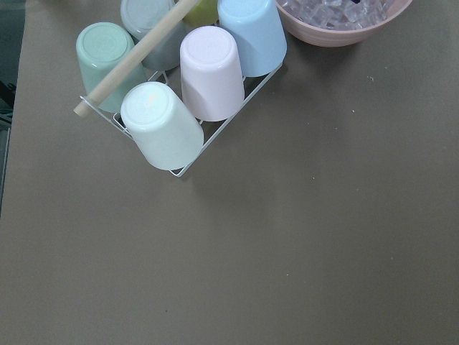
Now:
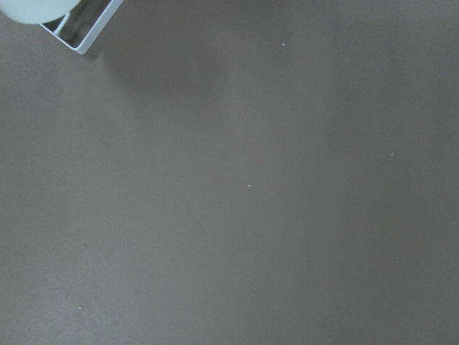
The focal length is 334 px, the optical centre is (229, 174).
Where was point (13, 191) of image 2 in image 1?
[120, 267]
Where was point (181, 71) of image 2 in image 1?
[243, 192]
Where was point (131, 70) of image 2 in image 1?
[210, 189]
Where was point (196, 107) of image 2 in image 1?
[252, 216]
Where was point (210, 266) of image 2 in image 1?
[256, 334]
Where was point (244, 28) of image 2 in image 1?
[287, 166]
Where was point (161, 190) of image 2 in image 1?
[224, 274]
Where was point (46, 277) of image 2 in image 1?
[134, 334]
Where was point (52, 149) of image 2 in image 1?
[151, 239]
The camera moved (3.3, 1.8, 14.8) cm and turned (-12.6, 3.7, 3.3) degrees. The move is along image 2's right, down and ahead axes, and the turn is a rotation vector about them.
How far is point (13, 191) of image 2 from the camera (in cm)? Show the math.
Match in image 1: (120, 267)
Lens distortion: small
Corrected for the turn = (120, 267) rotated by (12.6, -3.7, -3.3) degrees = (104, 199)
Disparity in x = 104 − 13 = 91 px
Pixels from centre = 104 − 229 = -125 px
Depth = (focal length × move right − pixels from centre × move ahead) / disparity = (334 × 3.3 − (-125) × 14.8) / 91 = (1102.2 − (-1850)) / 91 = 2952.2 / 91 = 32.4 cm
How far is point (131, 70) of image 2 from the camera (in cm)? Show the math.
Match in image 1: (210, 189)
Lens distortion: small
Corrected for the turn = (210, 189) rotated by (12.6, -3.7, -3.3) degrees = (187, 117)
Disparity in x = 187 − 131 = 56 px
Pixels from centre = 187 − 229 = -42 px
Depth = (focal length × move right − pixels from centre × move ahead) / disparity = (334 × 3.3 − (-42) × 14.8) / 56 = (1102.2 − (-621.6)) / 56 = 1723.8 / 56 = 30.8 cm
